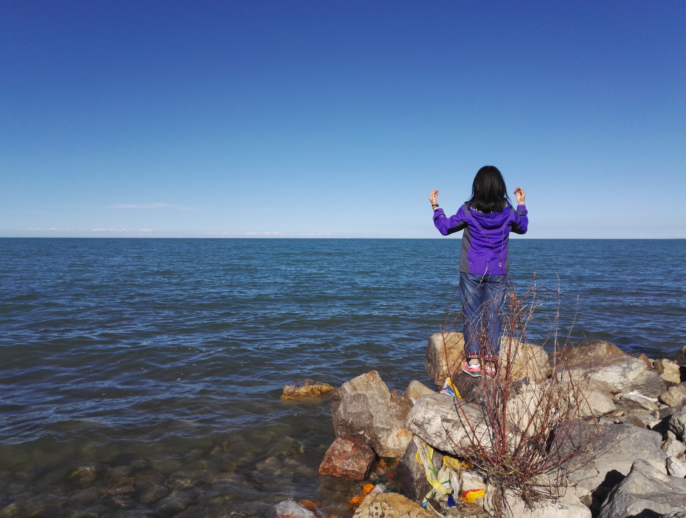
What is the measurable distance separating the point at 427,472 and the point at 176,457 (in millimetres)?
3649

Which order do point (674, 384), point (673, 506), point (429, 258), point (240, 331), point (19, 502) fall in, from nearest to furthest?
point (673, 506), point (19, 502), point (674, 384), point (240, 331), point (429, 258)

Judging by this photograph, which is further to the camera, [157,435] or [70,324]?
[70,324]

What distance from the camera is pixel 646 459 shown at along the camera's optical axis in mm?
4309

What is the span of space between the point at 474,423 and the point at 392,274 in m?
26.4

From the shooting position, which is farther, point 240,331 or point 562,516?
point 240,331

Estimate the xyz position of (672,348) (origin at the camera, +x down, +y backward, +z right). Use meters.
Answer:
(2.48, -11.13, 9.08)

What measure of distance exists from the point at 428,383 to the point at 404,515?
460 cm

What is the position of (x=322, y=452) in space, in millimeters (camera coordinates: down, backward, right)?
(2854, -5965, -309)

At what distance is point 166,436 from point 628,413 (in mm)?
7183

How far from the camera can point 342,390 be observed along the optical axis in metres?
6.31

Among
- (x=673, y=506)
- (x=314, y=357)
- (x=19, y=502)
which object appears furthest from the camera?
(x=314, y=357)

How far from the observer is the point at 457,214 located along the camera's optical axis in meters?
5.24

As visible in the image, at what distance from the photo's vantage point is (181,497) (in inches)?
193

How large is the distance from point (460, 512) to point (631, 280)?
94.9ft

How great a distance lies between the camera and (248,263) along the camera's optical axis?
41.4 meters

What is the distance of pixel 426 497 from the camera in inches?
167

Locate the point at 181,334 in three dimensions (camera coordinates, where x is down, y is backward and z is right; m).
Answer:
(2.31, -12.31, -4.92)

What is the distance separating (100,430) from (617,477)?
285 inches

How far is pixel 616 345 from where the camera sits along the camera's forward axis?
10875 mm

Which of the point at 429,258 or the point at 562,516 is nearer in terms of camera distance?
the point at 562,516

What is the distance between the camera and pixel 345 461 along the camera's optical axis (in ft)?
17.3

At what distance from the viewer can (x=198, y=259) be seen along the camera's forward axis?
48125mm
